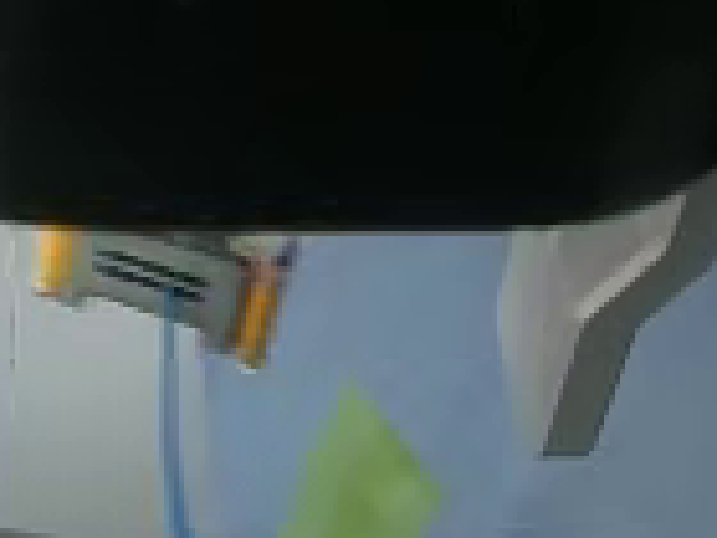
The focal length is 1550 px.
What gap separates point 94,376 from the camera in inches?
41.70

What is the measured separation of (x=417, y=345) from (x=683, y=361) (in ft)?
0.525

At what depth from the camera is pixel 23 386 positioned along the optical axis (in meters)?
1.054

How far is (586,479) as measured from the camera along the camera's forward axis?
2.992 ft

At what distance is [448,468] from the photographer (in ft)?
2.989

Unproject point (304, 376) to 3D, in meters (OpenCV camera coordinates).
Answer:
(-0.032, 0.066, 0.952)

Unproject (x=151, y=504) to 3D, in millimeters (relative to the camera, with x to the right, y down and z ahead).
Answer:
(-145, 166, 1083)

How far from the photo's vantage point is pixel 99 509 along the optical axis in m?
1.079

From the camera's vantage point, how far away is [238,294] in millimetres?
395

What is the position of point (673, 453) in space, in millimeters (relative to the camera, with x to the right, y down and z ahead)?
(180, 107, 931)

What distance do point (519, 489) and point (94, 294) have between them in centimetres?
54.6

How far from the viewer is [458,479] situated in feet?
2.975

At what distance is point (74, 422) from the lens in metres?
1.064

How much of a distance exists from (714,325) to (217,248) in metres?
0.675

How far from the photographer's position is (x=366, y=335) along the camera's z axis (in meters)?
0.987

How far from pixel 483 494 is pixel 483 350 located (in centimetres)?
11.5
